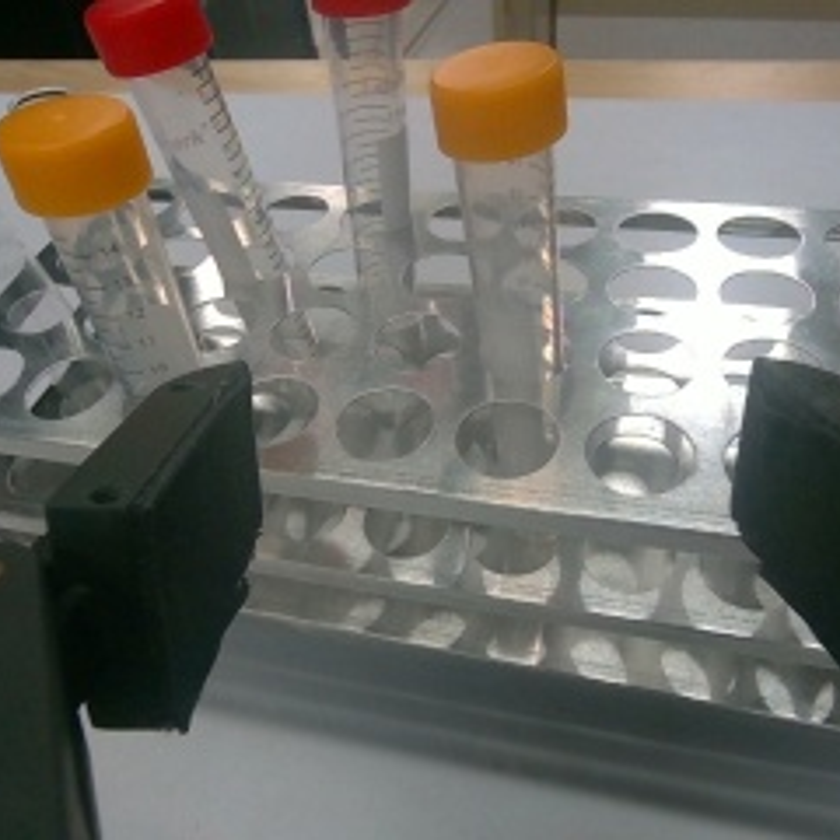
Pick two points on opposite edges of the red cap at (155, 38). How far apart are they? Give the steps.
Actual size: about 2.1 cm
Opposite edges: (92, 38), (211, 38)
Size in the image = 211 - 92 = 119 px
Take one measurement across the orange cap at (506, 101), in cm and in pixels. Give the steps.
Actual size: about 2.0 cm
Opposite edges: (432, 101), (565, 101)
Size in the image = 565 - 432 = 133 px
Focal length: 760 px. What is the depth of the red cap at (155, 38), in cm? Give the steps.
Depth = focal length * actual size / size in the image = 760 * 2.1 / 119 = 13.4 cm
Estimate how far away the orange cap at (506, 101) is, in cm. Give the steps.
Depth = focal length * actual size / size in the image = 760 * 2.0 / 133 = 11.4 cm
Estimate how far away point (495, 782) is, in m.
0.167
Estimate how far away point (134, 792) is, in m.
0.173
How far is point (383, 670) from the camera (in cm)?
18.8
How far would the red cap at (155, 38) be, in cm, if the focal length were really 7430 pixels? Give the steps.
Depth = focal length * actual size / size in the image = 7430 * 2.1 / 119 = 131.1 cm
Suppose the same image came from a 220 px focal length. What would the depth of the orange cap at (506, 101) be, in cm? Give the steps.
Depth = focal length * actual size / size in the image = 220 * 2.0 / 133 = 3.3 cm
